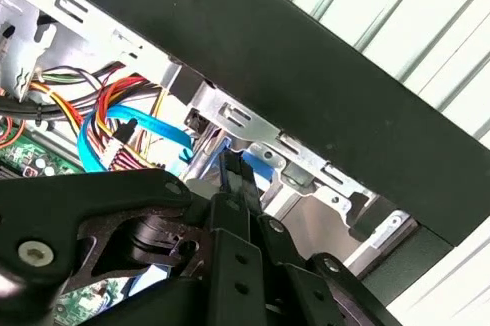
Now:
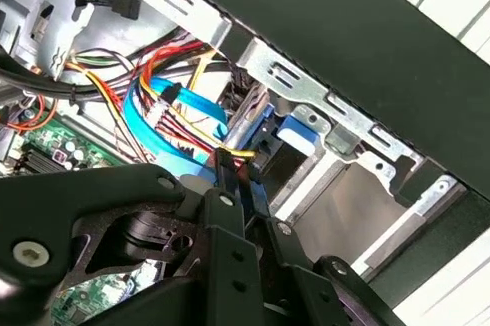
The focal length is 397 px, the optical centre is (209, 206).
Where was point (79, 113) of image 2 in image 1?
[49, 129]
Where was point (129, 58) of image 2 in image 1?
[96, 75]
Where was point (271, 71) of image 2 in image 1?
[222, 112]
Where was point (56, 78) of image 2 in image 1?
[21, 99]
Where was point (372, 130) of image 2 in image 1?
[325, 168]
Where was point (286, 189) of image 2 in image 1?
hidden
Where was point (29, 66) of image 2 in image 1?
out of view
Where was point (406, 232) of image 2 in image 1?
[362, 264]
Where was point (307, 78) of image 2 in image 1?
[259, 119]
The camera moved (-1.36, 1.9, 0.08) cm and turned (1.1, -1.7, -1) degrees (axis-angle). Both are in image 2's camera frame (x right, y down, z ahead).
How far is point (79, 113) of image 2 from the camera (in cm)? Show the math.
Same point in image 1: (49, 129)
Lens distortion: small
With the camera's turn undone = (49, 129) rotated by (-1.1, 1.7, 1) degrees = (64, 135)
Disparity in y = 135 - 113 = 22 px
Pixels from centre = 135 - 206 = -71 px
Depth = (focal length * move down - pixels from centre * move ahead) / disparity = (397 * 1.9 - (-71) * 0.08) / 22 = (754.3 - (-5.68)) / 22 = 759.98 / 22 = 34.5 cm
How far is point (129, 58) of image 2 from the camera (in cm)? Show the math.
Same point in image 1: (96, 75)
Lens distortion: small
With the camera's turn undone = (96, 75) rotated by (-1.1, 1.7, 1) degrees = (111, 83)
Disparity in y = 83 - 58 = 25 px
Pixels from centre = 83 - 206 = -123 px
Depth = (focal length * move down - pixels from centre * move ahead) / disparity = (397 * 1.9 - (-123) * 0.08) / 25 = (754.3 - (-9.84)) / 25 = 764.14 / 25 = 30.6 cm
